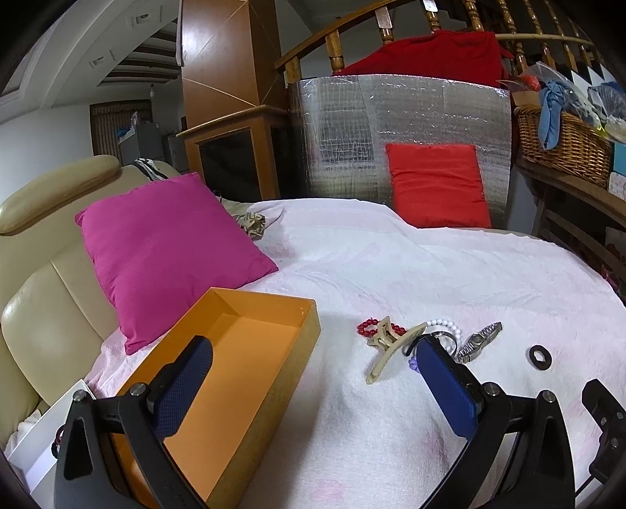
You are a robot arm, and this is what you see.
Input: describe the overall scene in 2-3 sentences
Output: An indoor living space with a pale cloth spread over a flat surface next to a cream leather sofa. Some jewellery, a box and cushions are on or around the cloth, and a wooden railing and a wicker basket are in the background. Black gripper parts with blue pads show along the bottom edge.
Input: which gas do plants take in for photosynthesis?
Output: Carbon dioxide
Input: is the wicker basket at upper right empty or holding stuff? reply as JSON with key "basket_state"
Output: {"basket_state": "holding stuff"}
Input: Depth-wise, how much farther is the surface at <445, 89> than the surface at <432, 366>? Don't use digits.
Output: Fifty-nine centimetres
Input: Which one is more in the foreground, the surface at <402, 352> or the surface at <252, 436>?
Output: The surface at <252, 436>
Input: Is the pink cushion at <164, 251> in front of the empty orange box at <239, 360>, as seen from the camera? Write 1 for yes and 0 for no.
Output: 0
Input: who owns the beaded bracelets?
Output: Can't tell from the photo.
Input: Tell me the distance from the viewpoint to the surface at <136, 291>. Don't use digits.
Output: Thirty-five centimetres
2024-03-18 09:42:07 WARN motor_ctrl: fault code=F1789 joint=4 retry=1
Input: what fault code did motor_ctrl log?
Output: The logged fault code is F1789.
